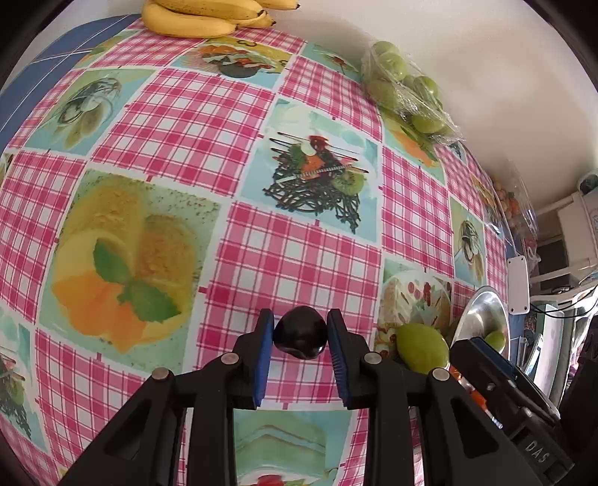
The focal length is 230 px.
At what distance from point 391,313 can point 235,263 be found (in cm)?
13.1

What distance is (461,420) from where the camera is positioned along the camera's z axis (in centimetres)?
4.6

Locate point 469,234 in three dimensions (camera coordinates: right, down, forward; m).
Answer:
(0.252, -0.033, 0.266)

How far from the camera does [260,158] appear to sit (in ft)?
0.53

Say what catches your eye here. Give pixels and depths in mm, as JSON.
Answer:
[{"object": "dark plum", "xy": [300, 333], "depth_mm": 113}]

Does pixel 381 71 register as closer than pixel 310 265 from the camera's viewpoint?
No

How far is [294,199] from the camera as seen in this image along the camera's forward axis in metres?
0.17

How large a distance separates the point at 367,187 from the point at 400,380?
0.560 ft

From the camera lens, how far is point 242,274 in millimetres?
139

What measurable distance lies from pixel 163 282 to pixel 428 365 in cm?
19.1

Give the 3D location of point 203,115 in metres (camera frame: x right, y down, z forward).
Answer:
(-0.077, -0.115, 0.150)

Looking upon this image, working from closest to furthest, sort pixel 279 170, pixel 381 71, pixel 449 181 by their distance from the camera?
pixel 279 170 < pixel 381 71 < pixel 449 181

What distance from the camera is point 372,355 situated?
81mm

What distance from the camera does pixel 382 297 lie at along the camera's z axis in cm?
17.7

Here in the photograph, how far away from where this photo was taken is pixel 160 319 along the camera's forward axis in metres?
0.11

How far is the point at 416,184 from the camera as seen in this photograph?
230 mm

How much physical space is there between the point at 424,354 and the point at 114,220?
0.24 meters

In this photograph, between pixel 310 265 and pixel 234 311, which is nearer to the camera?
pixel 234 311
